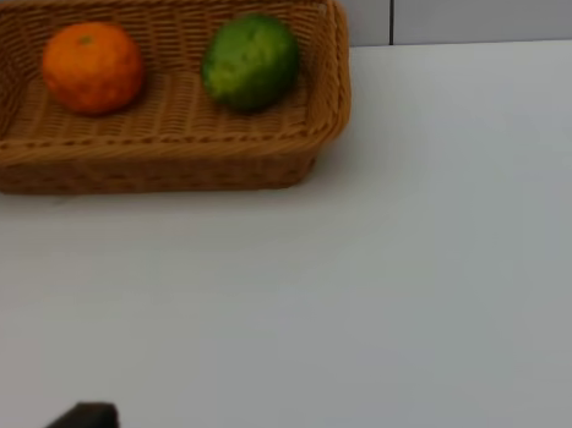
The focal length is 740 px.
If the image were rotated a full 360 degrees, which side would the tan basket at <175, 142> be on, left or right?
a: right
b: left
b
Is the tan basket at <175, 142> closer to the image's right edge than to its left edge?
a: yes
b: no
b
